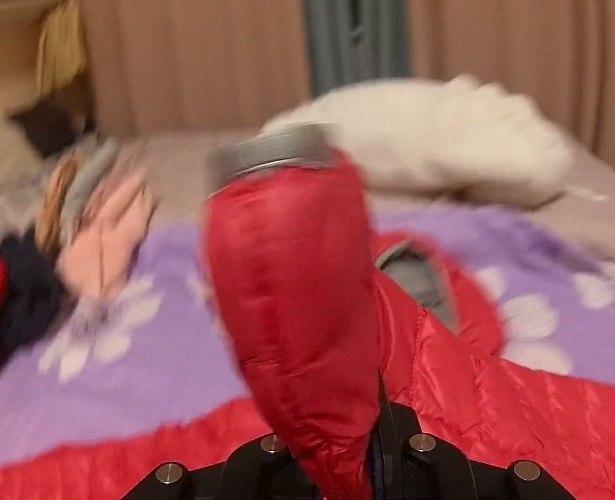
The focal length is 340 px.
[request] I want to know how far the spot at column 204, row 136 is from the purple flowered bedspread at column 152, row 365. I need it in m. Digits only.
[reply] 1.001
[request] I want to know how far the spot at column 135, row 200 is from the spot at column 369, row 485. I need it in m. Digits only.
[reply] 0.668
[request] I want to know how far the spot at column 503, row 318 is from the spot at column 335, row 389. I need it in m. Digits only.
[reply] 0.359
